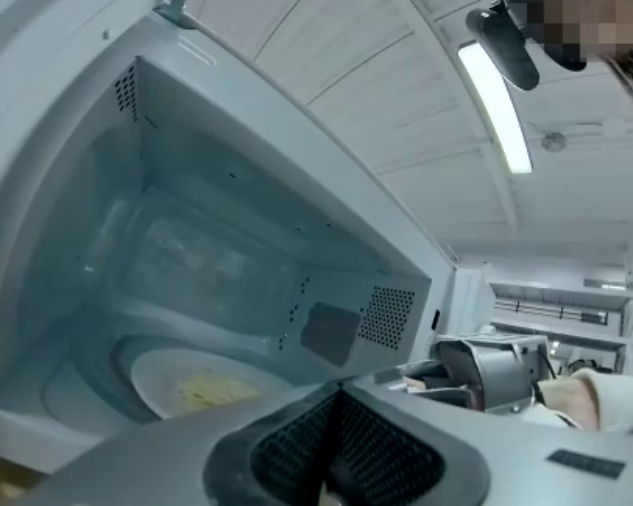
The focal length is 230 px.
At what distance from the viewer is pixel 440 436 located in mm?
53

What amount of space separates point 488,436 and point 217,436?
0.084m

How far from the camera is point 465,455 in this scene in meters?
0.043

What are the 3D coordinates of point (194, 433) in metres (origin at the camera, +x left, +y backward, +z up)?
(0.039, -0.057, -0.055)

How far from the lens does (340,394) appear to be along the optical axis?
9.2cm

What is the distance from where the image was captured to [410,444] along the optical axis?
0.056 metres

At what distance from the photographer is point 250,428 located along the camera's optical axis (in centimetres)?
6.3

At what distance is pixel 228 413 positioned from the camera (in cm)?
7.1

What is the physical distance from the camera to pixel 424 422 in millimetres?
61

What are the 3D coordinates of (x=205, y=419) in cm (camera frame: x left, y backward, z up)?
(3.9, -6.6, -5.6)

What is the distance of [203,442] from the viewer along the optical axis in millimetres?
54

